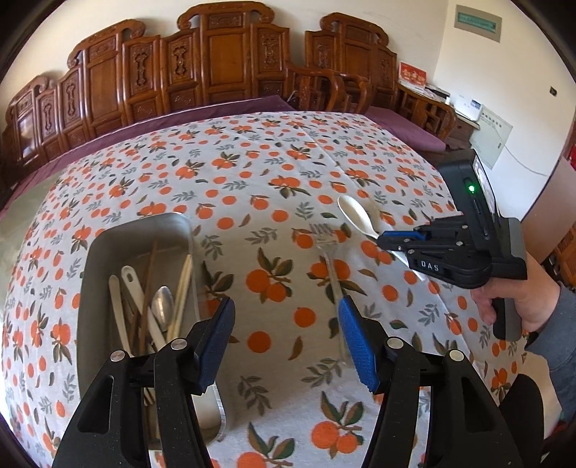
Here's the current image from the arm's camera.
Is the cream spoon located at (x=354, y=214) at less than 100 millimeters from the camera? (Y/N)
N
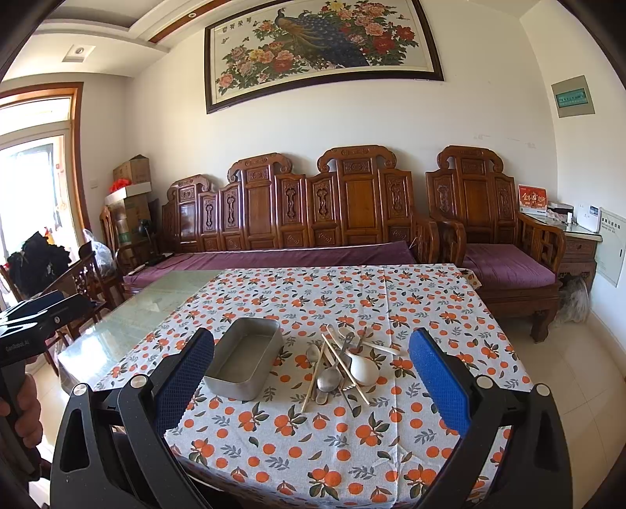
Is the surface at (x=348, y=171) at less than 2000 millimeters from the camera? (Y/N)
Y
